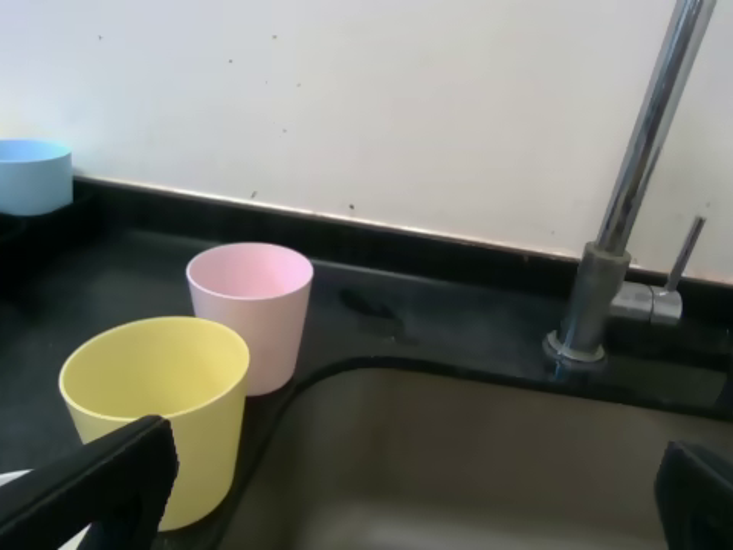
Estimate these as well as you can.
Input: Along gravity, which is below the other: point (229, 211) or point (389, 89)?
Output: point (229, 211)
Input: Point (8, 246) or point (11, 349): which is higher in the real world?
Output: point (8, 246)
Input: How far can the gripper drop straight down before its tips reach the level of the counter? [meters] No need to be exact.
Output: 0.17
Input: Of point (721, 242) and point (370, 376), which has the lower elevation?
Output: point (370, 376)
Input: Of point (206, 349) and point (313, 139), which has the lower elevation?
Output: point (206, 349)
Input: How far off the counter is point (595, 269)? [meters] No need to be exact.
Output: 0.08
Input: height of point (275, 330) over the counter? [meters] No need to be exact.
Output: 0.06
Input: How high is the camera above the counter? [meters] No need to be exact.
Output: 0.24
